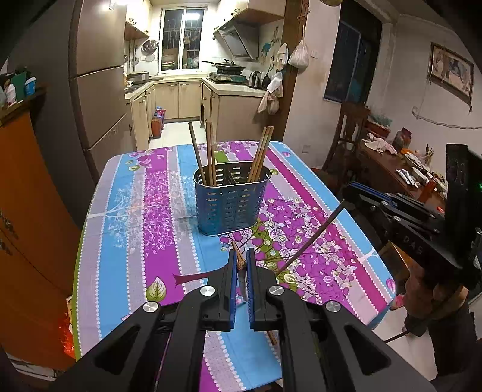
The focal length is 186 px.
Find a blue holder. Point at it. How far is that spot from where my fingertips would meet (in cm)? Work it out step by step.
Where the fingertips would meet: at (239, 253), depth ≈ 13.1 cm
Blue holder: at (230, 204), depth ≈ 36.3 cm
Forward = object depth − fingertip depth = 36.3 − 13.1 = 23.2 cm
Right of the fingertips ≈ -2.0 cm
Down from the fingertips ≈ -3.6 cm
Distance = √(forward² + right² + down²) = √(23.2² + (-2.0)² + (-3.6)²) = 23.6 cm
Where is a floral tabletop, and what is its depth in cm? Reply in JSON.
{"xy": [144, 211], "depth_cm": 44.0}
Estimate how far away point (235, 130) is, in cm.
177.5
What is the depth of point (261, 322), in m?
0.07
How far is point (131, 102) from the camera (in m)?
1.29
